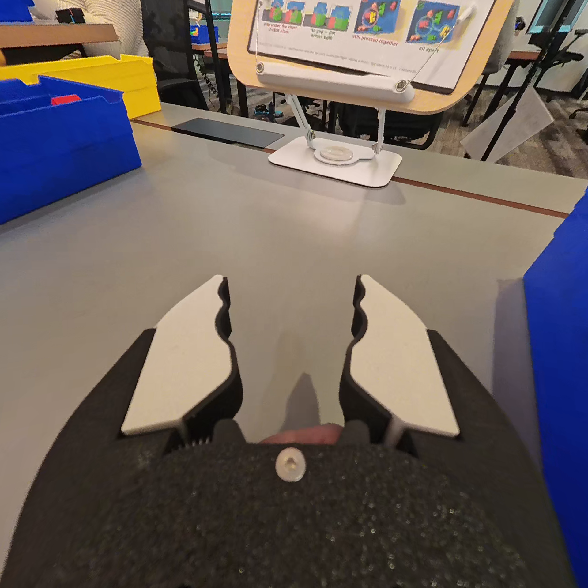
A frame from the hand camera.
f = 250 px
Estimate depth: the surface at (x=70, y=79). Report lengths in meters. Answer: About 0.476 m.
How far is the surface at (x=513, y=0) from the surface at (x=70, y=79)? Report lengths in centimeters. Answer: About 70.1 cm.
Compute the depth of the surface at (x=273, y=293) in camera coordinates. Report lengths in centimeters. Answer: 24.7 cm or so.
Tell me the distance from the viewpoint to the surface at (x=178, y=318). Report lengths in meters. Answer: Roughly 0.093 m.
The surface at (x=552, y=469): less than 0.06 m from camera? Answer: No.
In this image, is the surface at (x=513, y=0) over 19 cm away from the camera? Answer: Yes.
